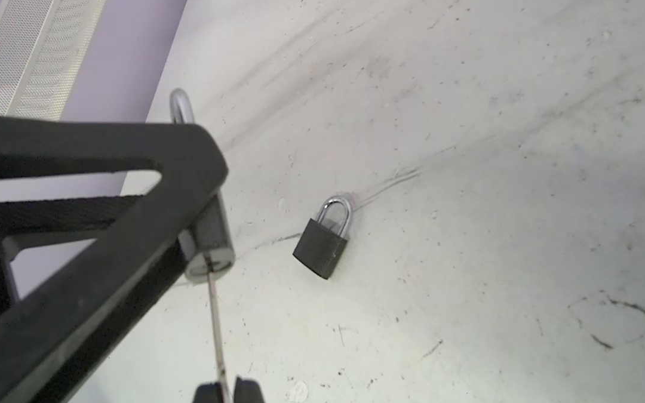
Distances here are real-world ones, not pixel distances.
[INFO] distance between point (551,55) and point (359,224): 13.3 centimetres
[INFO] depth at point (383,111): 29.6 centimetres
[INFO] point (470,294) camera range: 22.9 centimetres
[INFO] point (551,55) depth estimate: 24.0 centimetres
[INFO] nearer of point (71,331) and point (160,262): point (71,331)
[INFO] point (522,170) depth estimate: 23.2 centimetres
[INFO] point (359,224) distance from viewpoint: 28.0 centimetres
